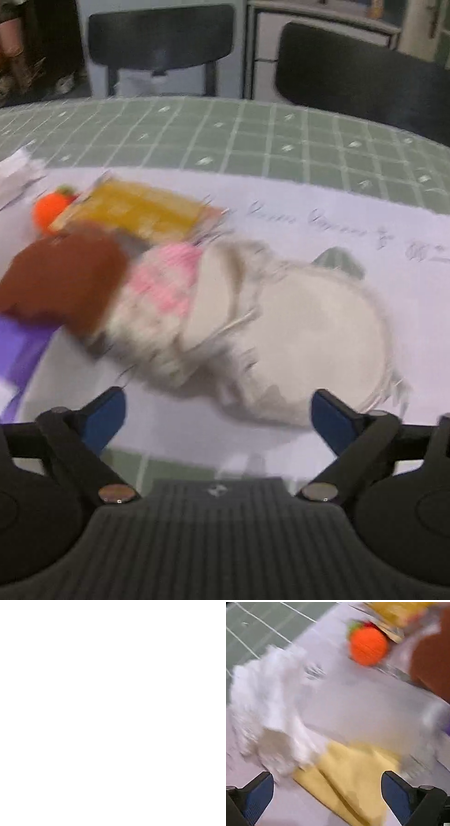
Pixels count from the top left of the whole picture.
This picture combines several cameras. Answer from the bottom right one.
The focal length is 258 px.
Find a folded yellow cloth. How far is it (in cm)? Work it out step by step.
Location: (353, 778)
Edge pixels: (331, 810), (379, 748)
Size in the image = √((379 - 331)² + (810 - 748)²) = 78 px
True size ≈ 7.4 cm
Distance from the camera = focal length · true size / size in the image = 258 · 7.4 / 78 = 24.5 cm
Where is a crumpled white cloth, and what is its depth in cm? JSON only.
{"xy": [271, 705], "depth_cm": 21.3}
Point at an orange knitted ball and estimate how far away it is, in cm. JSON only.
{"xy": [367, 644], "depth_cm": 26.2}
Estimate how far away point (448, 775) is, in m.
0.210
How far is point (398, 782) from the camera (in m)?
0.118
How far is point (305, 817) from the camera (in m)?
0.237
